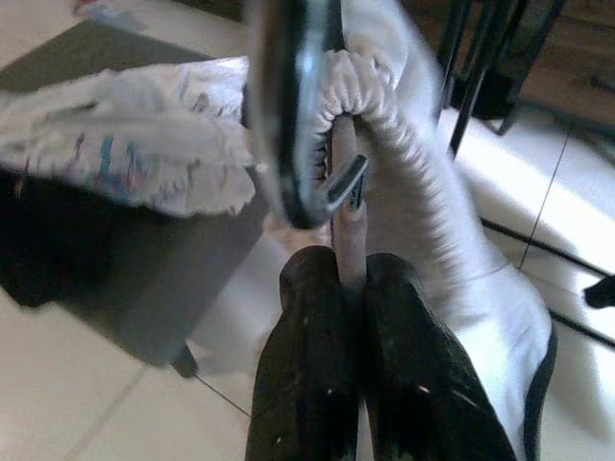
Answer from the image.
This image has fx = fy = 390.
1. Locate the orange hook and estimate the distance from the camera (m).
not in this picture
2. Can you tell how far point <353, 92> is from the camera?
0.092 metres
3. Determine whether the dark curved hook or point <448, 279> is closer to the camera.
the dark curved hook
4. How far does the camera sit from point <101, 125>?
0.459 metres
